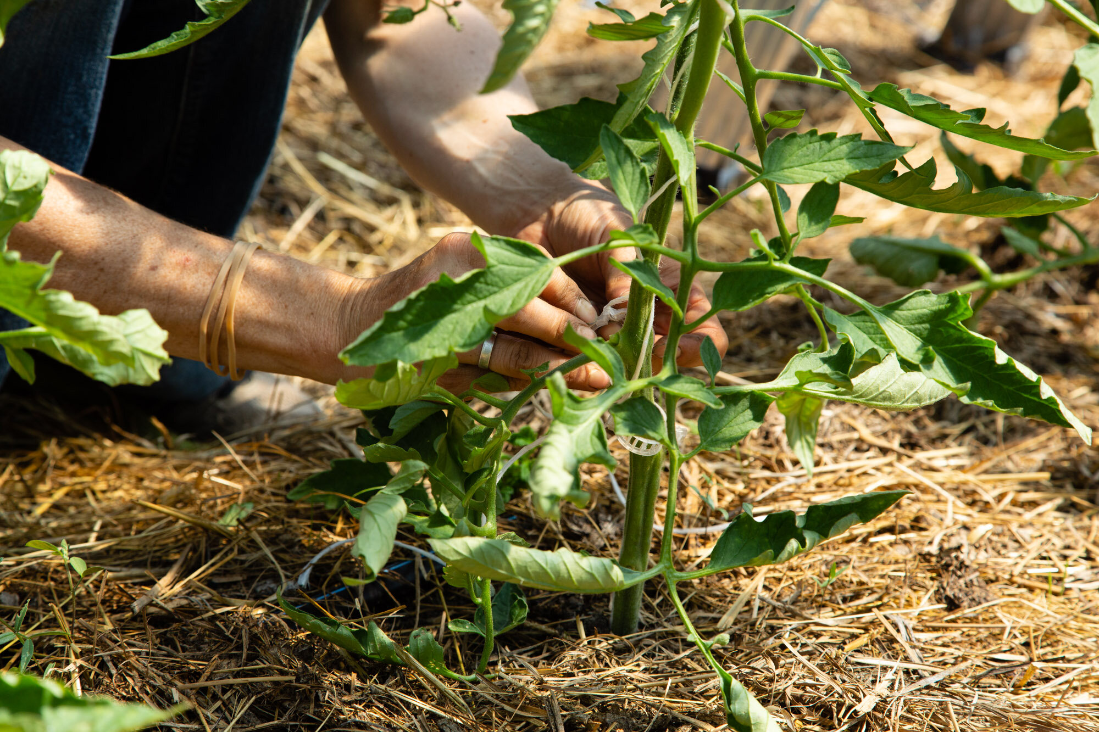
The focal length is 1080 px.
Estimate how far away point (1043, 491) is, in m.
0.646
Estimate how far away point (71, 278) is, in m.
0.498
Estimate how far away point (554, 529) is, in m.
0.565
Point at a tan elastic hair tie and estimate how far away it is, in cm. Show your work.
Position in the image: (224, 310)
Edges: (212, 370), (237, 242)
Size in pixels = √((237 − 212)² + (370 − 242)²) = 130 px
Actual size ≈ 6.3 cm
Depth = focal length × actual size / size in pixels = 1080 × 6.3 / 130 = 52.3 cm
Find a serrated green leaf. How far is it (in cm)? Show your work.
Position in the image: (954, 354)
Edges: (826, 308), (1090, 431)
Size in pixels = √((1090 − 826)² + (431 − 308)²) = 291 px
Actual size ≈ 10.7 cm
Depth = focal length × actual size / size in pixels = 1080 × 10.7 / 291 = 39.7 cm
